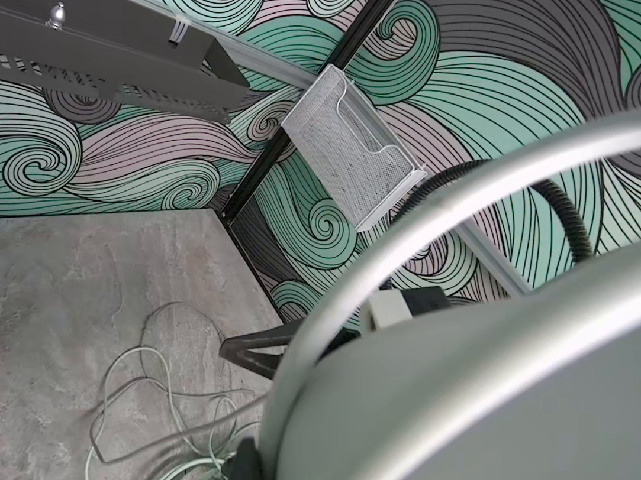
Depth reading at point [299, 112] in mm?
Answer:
811 millimeters.
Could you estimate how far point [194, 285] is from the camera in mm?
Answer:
786 millimeters.
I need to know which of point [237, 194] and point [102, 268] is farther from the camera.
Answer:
Point [237, 194].
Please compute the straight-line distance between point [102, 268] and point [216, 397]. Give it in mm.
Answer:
290 millimeters.
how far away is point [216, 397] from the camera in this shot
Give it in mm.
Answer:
662 millimeters.
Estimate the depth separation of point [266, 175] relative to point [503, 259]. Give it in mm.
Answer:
273 millimeters.
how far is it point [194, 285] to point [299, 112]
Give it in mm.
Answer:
393 millimeters.
